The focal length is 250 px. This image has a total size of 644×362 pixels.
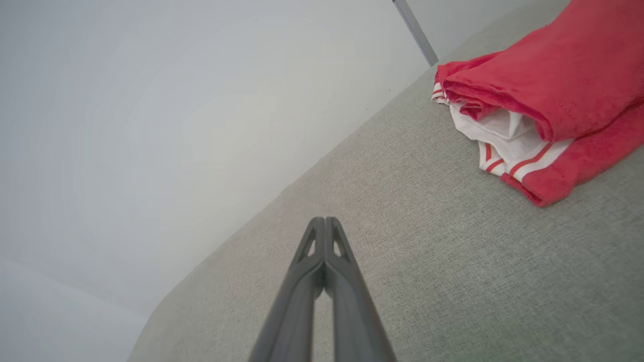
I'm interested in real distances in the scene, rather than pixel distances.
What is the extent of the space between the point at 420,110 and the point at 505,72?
122mm

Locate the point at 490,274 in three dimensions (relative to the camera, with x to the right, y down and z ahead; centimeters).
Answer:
(10.5, 5.8, 15.0)

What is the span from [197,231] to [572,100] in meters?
0.797

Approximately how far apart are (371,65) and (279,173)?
0.340 metres

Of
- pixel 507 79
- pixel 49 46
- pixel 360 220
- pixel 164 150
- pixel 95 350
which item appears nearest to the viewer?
pixel 507 79

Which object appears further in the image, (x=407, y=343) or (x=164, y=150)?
(x=164, y=150)

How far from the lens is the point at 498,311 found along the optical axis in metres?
0.137

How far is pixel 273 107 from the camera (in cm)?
57.0

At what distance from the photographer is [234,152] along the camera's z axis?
2.000ft

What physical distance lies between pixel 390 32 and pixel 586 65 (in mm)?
436

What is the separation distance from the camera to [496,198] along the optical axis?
174mm

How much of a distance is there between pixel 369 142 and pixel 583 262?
0.832ft

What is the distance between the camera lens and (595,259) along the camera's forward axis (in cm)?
12.0

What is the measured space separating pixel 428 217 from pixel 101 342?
1.211m

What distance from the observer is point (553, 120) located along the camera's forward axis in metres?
0.146

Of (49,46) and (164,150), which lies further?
(164,150)

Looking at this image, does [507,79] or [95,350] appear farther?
[95,350]

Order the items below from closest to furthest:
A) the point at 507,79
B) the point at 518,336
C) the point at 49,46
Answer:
1. the point at 518,336
2. the point at 507,79
3. the point at 49,46

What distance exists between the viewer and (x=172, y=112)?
545 millimetres

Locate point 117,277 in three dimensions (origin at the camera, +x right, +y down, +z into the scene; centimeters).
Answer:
(-67.2, 31.9, 79.3)

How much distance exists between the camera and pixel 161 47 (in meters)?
0.470

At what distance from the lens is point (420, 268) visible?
0.182 metres

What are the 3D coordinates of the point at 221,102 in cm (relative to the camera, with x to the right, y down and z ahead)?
(-22.2, -17.6, 54.8)
